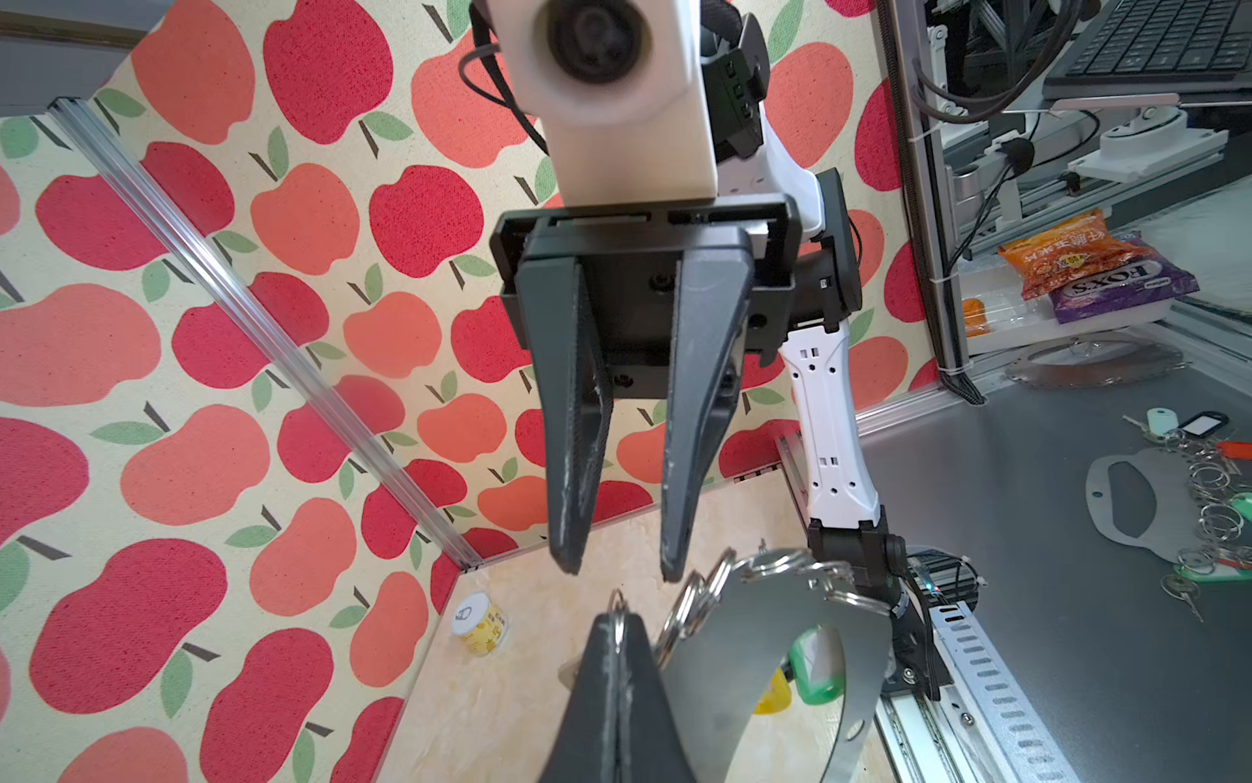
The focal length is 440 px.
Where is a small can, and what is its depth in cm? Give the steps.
Position in the image: (480, 624)
Edge pixels: (460, 604), (499, 644)
Size in the image = sqrt((499 - 460)^2 + (644 - 604)^2) = 56 px
Real size: about 9.4 cm
Depth = focal length * real size / size in the image = 440 * 9.4 / 56 = 73.9 cm
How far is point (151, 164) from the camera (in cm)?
66.5
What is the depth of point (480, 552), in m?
1.03
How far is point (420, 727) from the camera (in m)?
0.70
